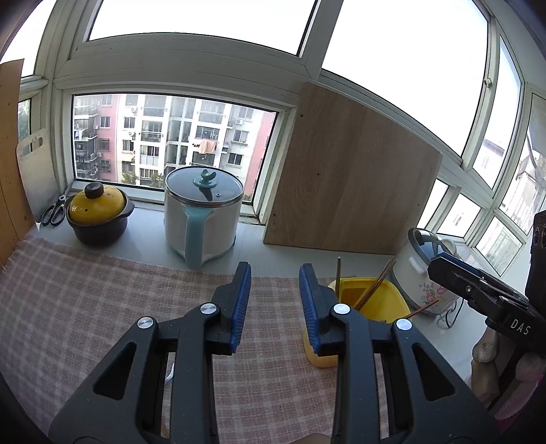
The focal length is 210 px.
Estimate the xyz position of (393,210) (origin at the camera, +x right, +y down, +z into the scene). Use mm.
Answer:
(375, -17, 583)

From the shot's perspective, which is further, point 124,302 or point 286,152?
point 286,152

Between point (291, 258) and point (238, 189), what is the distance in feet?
0.73

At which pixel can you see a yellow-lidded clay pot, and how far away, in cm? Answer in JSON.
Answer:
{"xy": [97, 215], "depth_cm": 31.4}

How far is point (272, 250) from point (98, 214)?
0.42m

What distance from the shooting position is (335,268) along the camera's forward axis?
0.53 m

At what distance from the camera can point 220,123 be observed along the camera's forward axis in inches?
19.65

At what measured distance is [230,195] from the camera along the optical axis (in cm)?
39.5

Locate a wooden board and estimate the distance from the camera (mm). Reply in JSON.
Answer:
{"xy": [348, 178], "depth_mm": 507}

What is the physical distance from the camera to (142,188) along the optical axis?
53.7 cm

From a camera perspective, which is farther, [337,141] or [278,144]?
[278,144]

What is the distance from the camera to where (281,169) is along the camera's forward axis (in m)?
0.47

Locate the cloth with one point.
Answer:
(85, 307)

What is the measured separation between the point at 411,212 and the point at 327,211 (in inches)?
13.27

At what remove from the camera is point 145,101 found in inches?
16.30

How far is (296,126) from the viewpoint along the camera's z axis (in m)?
0.43

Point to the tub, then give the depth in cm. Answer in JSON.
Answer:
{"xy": [382, 301], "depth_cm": 31.7}

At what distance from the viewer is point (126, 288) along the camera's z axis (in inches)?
11.91

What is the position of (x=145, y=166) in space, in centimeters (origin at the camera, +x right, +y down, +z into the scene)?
(-37.0, -14.1, 51.7)

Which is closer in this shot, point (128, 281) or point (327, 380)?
point (327, 380)

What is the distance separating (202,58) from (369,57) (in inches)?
18.21
